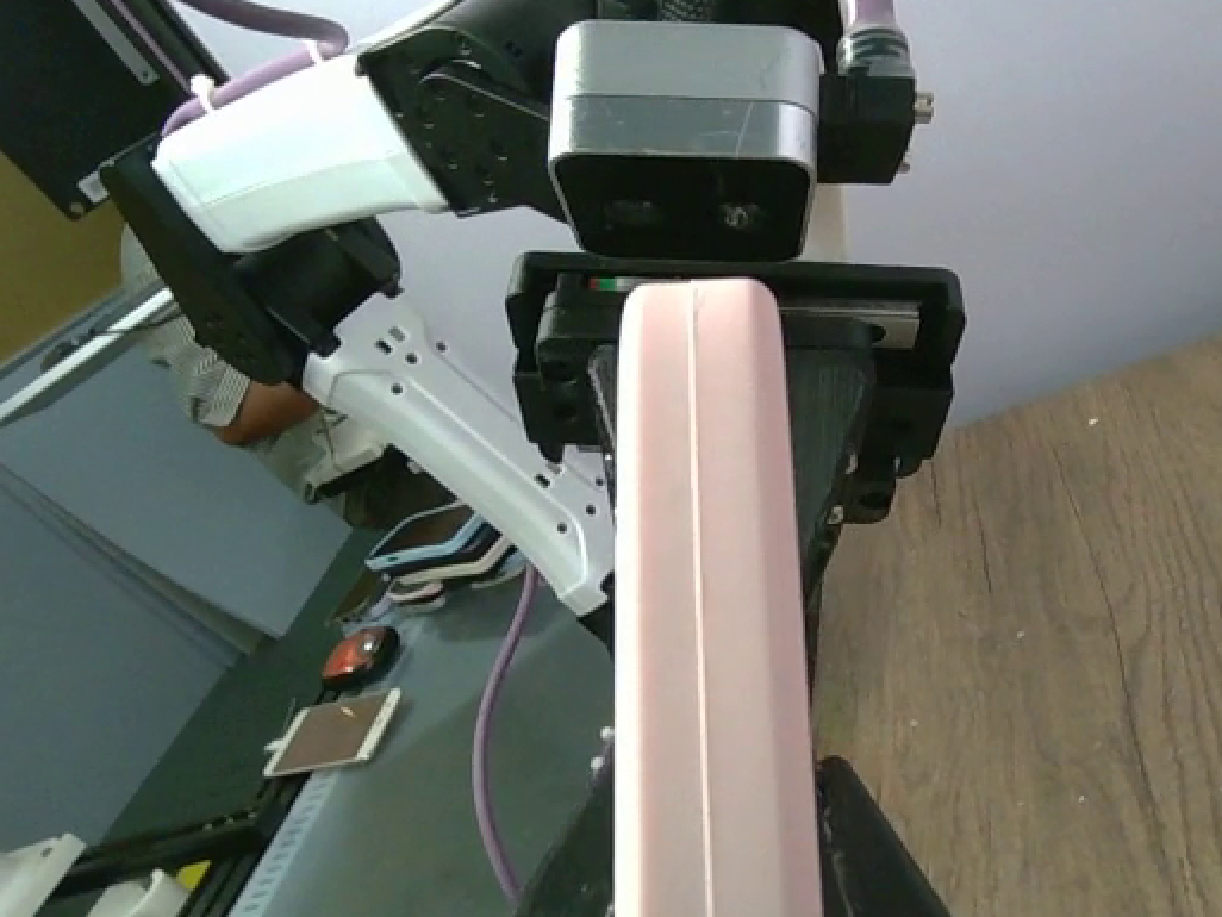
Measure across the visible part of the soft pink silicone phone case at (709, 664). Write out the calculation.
True size ≈ 1.2 cm
Edge pixels: (618, 664), (803, 664)
Size in pixels = 803 − 618 = 185 px
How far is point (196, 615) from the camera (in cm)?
334.3
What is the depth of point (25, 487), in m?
2.988
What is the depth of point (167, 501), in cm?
322.7
